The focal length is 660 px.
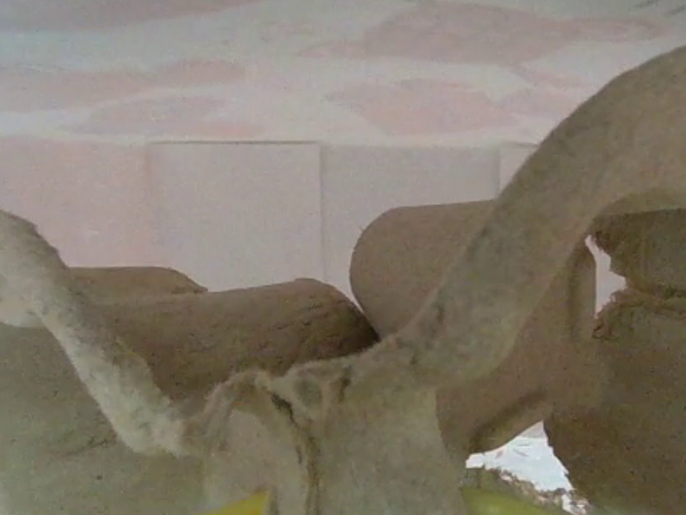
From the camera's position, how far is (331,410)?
2.48 inches

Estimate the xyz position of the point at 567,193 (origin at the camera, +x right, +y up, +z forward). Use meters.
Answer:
(0.023, 0.006, 0.066)

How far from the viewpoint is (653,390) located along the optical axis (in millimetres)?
116

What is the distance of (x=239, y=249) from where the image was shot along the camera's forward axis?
260 mm

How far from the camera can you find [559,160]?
0.066m

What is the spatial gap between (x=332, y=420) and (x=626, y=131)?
0.042 meters

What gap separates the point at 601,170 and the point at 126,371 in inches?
2.13

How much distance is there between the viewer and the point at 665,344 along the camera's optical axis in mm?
117

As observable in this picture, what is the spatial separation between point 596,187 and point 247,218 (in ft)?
0.656

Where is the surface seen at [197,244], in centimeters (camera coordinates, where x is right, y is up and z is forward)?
(-5.6, 0.5, 26.0)

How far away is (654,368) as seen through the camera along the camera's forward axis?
0.118 m

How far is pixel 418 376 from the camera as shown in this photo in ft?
0.210

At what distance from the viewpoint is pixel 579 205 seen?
0.218 feet

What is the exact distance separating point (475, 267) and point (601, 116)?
2.1cm

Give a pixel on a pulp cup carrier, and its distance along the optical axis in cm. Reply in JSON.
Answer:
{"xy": [685, 369], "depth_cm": 11.4}
